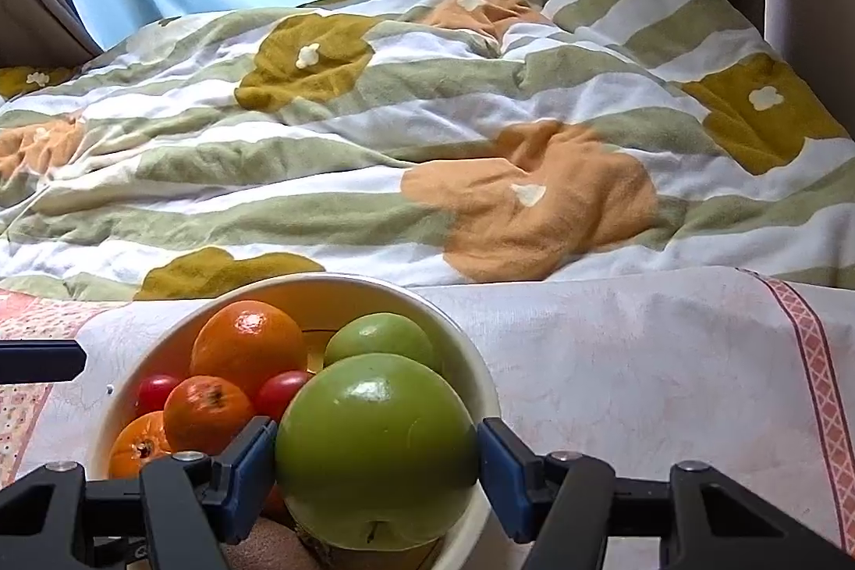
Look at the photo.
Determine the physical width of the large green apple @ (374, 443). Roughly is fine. 4 centimetres
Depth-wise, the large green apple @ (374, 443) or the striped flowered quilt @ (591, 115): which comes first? the large green apple
